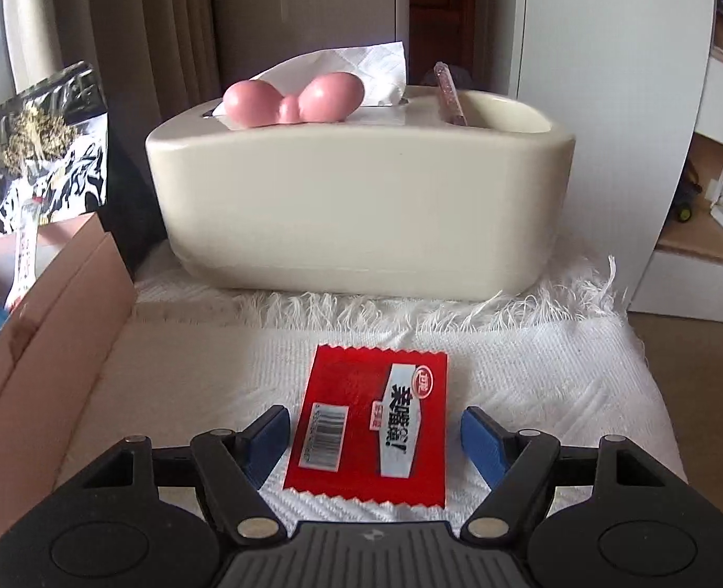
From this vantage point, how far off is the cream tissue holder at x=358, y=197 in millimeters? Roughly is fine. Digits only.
176
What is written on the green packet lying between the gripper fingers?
The packet is red, not green; it has Chinese characters on it.
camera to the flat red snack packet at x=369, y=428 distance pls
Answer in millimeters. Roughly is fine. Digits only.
152
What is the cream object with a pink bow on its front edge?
A tissue box
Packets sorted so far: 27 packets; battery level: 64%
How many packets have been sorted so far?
So far, 27 packets have been sorted.
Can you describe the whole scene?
A small packet lies on a white fringed cloth, between the two fingers of a black gripper. Behind it is a cream tissue box with a pink bow, and a pink box stands at the left. Curtains and pale furniture can be seen in the background.
